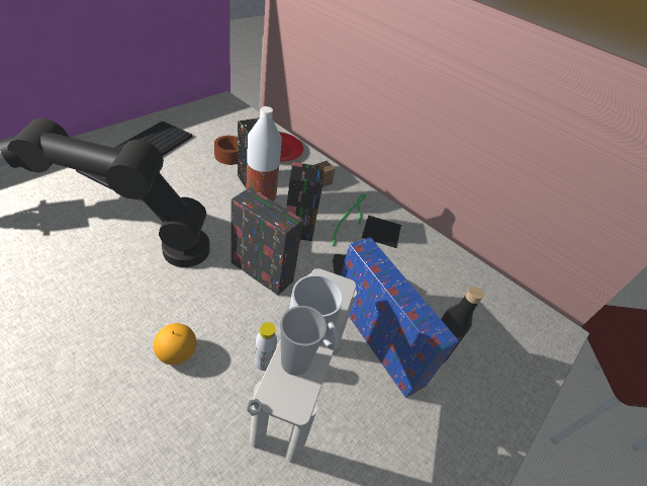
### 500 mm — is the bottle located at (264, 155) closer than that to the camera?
No.

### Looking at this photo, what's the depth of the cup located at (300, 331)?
Approx. 653 mm.

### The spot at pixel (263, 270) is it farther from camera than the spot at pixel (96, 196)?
No.

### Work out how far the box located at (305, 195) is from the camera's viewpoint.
Approx. 1058 mm.

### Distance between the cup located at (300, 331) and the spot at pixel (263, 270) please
Approx. 372 mm.

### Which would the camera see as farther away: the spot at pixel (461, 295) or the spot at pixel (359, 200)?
The spot at pixel (359, 200).

